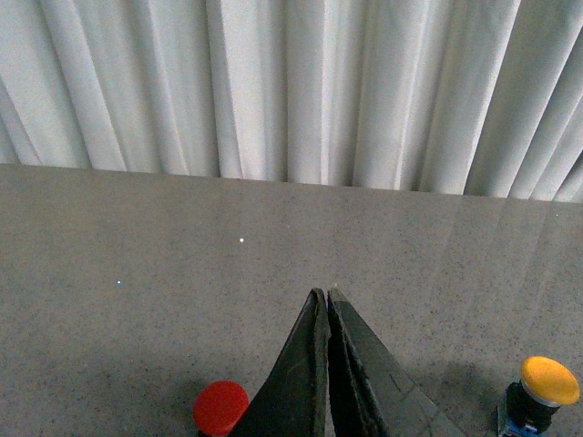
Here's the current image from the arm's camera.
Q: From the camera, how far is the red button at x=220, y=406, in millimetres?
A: 249 millimetres
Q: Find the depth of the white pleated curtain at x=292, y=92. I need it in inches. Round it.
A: 24 inches
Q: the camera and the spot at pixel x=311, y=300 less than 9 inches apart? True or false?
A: True
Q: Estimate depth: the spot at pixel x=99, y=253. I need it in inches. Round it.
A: 21 inches
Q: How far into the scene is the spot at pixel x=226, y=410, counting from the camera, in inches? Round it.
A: 10 inches
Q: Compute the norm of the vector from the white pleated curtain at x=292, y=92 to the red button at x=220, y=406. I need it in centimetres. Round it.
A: 51 centimetres
